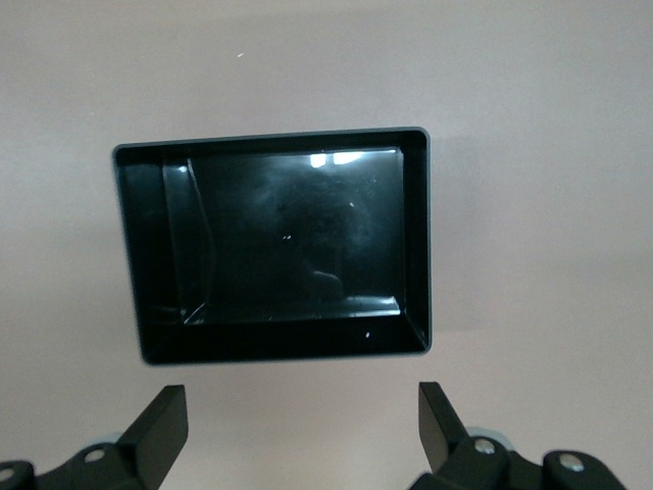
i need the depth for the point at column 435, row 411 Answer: 12 cm
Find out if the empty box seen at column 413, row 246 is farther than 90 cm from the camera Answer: no
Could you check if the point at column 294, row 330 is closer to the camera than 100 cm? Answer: yes
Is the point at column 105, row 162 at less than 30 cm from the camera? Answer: no
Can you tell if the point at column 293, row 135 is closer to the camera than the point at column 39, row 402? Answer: yes
